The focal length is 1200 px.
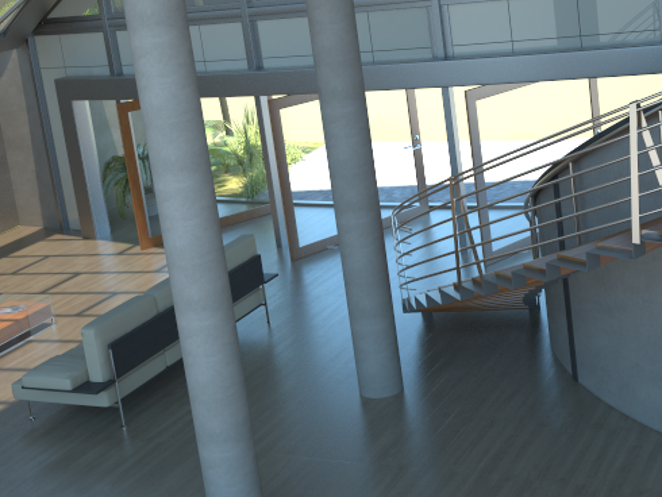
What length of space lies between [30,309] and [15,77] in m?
5.61

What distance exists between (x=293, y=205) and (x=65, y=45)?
448cm

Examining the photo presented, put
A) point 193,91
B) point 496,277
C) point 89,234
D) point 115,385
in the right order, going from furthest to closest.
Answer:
1. point 89,234
2. point 115,385
3. point 496,277
4. point 193,91

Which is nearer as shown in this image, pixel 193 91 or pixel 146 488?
pixel 193 91

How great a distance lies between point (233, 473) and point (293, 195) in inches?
261

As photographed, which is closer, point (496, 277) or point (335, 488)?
point (496, 277)

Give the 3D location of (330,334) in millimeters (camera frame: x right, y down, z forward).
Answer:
(-4, 833, 11830)

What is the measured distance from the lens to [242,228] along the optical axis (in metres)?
16.3

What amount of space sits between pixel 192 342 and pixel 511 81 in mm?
6088

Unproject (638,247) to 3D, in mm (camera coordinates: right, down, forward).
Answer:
(1747, -4, 6791)

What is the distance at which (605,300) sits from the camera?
29.8ft

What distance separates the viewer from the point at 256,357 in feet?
37.8

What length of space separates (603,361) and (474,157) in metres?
4.05

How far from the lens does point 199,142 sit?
7.56m

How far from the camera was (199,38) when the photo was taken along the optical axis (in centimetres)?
1492

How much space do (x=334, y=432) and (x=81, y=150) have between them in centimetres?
816

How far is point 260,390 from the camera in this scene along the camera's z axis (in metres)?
10.7

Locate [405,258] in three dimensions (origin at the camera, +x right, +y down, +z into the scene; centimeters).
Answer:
(87, 11, 1393)

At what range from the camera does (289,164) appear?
46.8 feet

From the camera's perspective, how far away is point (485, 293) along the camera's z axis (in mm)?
8069

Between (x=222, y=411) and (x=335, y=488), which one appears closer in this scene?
(x=222, y=411)

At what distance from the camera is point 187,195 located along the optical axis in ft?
24.9

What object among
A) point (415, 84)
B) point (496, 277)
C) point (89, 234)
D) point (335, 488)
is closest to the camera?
point (496, 277)
